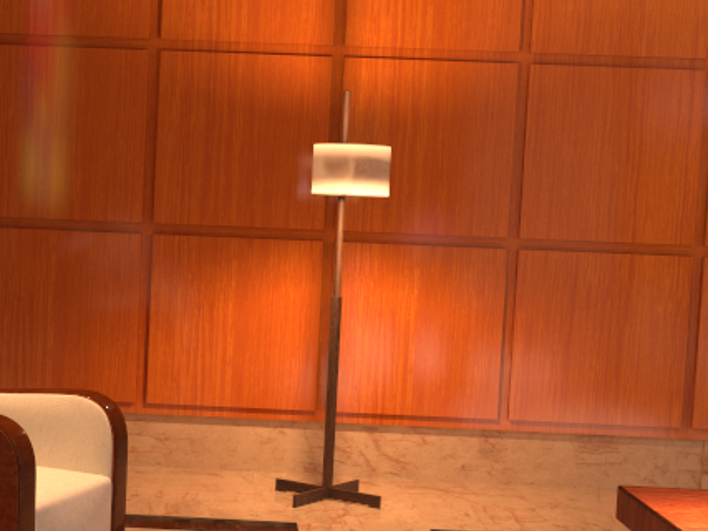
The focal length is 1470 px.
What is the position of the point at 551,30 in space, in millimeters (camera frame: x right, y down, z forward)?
(837, -1006, 6530)

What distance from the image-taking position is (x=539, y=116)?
654 centimetres

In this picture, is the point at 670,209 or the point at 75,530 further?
the point at 670,209

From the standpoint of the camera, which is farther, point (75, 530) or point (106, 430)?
point (106, 430)

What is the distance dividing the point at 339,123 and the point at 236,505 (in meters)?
1.77

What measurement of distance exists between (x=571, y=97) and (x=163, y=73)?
1.77 meters

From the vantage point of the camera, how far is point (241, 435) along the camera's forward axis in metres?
6.55

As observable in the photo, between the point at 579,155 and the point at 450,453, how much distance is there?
1.42 metres

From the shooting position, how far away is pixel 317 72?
21.2 feet

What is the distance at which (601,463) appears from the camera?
21.9 feet

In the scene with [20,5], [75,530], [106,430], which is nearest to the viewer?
[75,530]

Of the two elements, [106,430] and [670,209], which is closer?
[106,430]

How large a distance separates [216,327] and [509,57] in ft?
5.68

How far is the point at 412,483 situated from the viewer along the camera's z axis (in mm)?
6499

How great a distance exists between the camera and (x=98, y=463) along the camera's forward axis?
4350 mm

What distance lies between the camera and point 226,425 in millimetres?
6541

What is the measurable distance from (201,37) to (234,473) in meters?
1.92

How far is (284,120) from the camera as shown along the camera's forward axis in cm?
645

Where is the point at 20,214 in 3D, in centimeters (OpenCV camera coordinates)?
(-147, -23, 638)

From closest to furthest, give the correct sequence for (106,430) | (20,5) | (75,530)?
(75,530)
(106,430)
(20,5)

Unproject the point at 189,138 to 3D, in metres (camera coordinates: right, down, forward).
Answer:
(-0.72, -0.56, 6.42)

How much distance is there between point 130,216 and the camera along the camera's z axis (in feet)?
21.1

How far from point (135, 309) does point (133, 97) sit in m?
0.93
